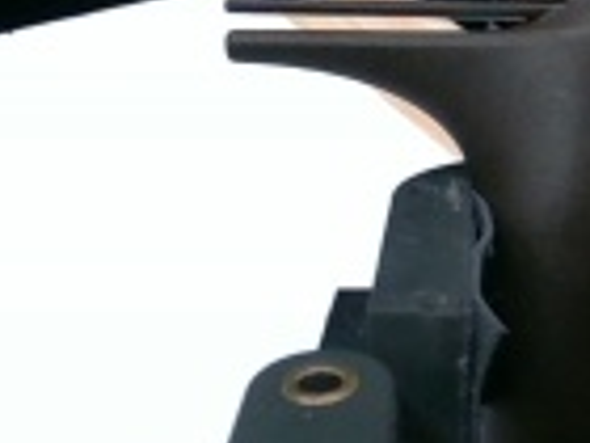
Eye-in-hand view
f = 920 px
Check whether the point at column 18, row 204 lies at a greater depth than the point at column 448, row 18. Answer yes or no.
Yes.
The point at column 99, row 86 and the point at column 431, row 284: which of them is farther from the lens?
The point at column 99, row 86.
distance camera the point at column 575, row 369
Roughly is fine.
8 centimetres.
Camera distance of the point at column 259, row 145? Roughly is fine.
39 centimetres.
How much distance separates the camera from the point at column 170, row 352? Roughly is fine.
30 centimetres.
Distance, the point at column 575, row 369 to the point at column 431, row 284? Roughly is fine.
2 centimetres.
